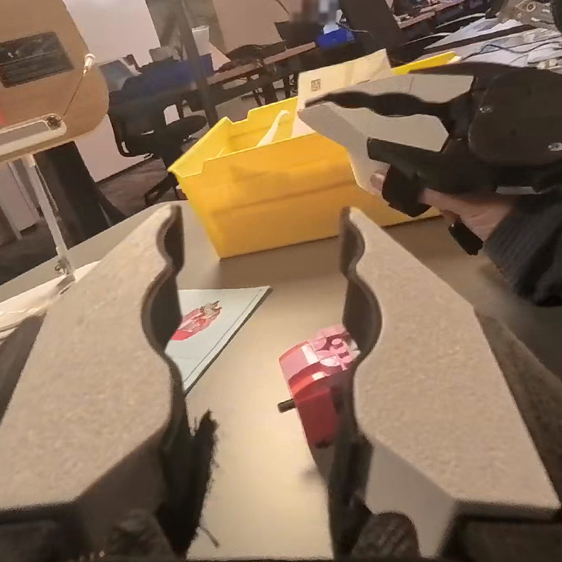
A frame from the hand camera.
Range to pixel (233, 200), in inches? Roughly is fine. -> The depth is 18 in.
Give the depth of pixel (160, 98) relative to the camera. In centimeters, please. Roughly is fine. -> Its depth is about 237 cm.
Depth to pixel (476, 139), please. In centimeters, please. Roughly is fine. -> Depth: 25 cm.
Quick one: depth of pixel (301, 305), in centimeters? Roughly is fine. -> Approximately 37 cm.
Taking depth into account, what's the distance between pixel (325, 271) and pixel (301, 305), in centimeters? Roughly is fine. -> I'd say 5 cm.
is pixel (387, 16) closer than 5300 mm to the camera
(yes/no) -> Yes.
